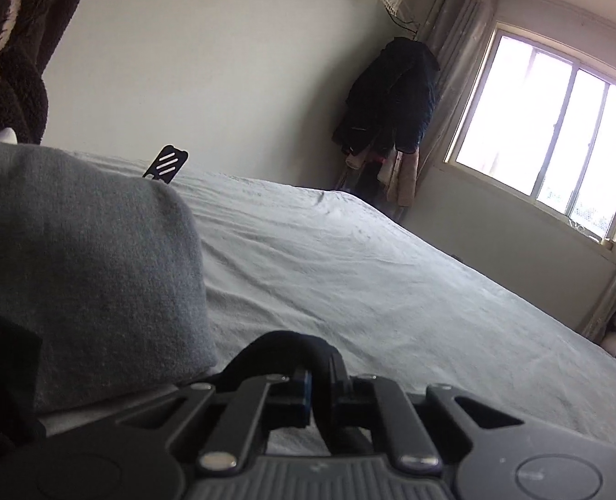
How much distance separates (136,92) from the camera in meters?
1.192

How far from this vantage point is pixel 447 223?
222.9 cm

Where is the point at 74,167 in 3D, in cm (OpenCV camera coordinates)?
(-13.9, -5.2, 16.8)

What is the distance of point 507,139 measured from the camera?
2.094 m

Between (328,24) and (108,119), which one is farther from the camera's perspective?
(328,24)

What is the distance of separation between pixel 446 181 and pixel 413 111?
1.831ft

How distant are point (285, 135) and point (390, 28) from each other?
47.59 inches

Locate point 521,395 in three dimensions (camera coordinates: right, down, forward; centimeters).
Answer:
(28.4, 18.8, 36.3)

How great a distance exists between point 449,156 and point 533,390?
220.3 cm

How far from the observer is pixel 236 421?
0.069 metres

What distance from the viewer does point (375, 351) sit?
34.3 cm

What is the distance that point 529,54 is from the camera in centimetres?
191.7

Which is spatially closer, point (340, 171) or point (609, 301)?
point (609, 301)

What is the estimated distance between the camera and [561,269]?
179.3 centimetres

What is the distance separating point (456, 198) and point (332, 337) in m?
2.161

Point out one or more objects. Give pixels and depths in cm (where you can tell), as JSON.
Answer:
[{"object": "window", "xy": [553, 135]}, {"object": "small black stand", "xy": [166, 163], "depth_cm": 47.5}, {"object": "folded grey garment", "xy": [74, 259], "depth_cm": 14.9}]

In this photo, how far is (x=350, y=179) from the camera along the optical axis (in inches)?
93.58

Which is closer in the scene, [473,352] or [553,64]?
[473,352]
